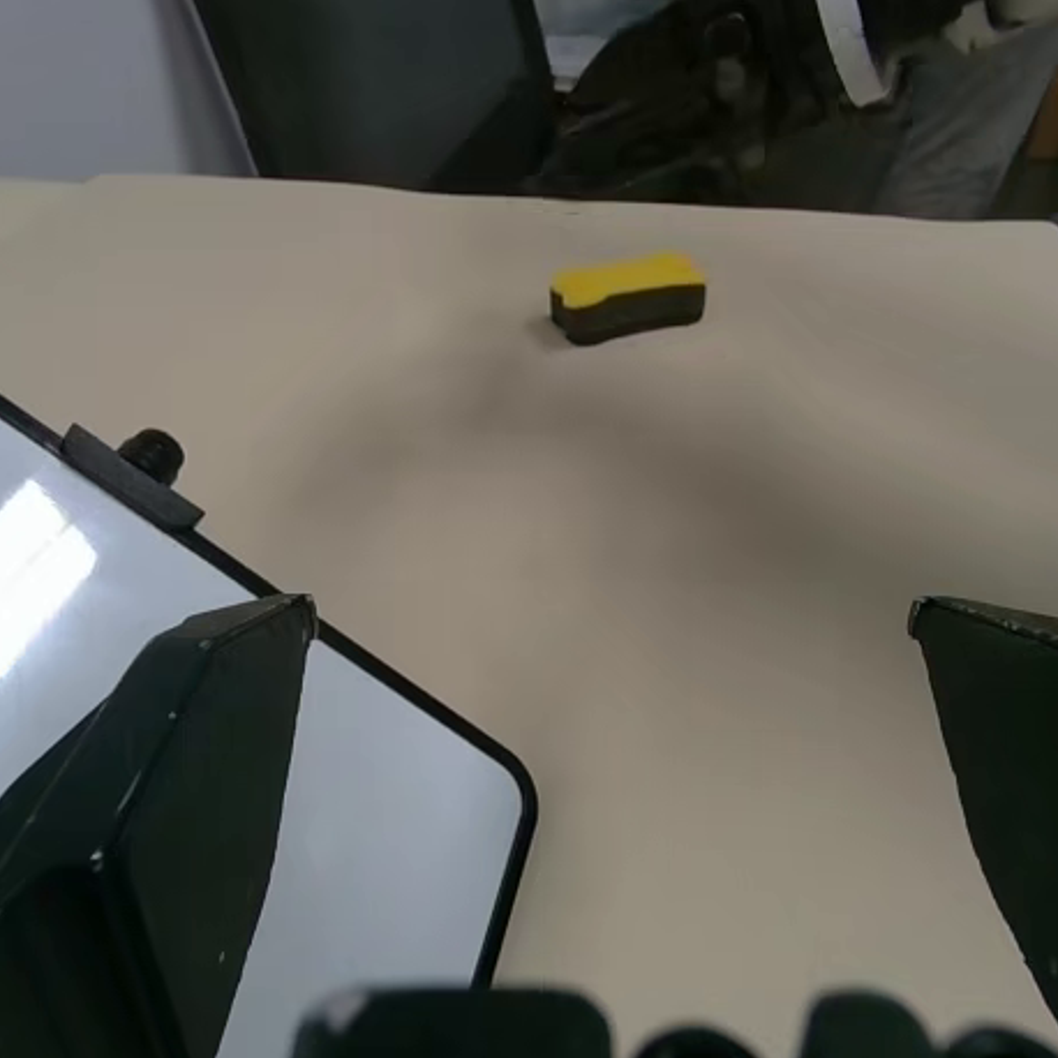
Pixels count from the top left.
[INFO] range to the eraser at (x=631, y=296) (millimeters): 438
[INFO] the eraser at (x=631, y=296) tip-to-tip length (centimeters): 7.7
